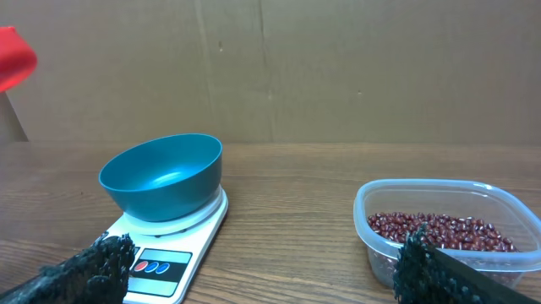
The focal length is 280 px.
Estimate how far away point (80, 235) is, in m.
0.412
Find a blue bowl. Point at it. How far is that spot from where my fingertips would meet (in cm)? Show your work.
Where the fingertips would meet: pixel (267, 251), depth ≈ 9.5 cm
Blue bowl: pixel (161, 177), depth ≈ 44.9 cm
Forward = object depth − fingertip depth = 44.9 − 9.5 = 35.4 cm
Right of the fingertips ≈ -17.5 cm
Down from the fingertips ≈ 0.9 cm
Straight-line distance = √(forward² + right² + down²) = √(35.4² + (-17.5)² + 0.9²) = 39.5 cm
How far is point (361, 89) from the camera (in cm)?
55.5
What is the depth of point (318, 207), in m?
0.412
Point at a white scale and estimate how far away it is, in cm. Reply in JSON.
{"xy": [172, 241], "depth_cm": 34.2}
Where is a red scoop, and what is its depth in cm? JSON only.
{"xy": [18, 55], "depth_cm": 21.1}
